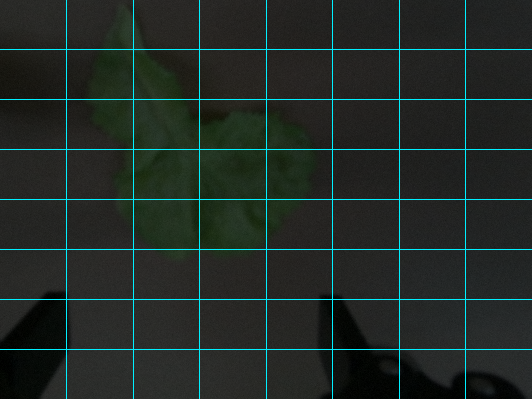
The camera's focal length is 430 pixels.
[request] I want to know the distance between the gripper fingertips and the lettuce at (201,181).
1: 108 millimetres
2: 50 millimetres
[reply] 1
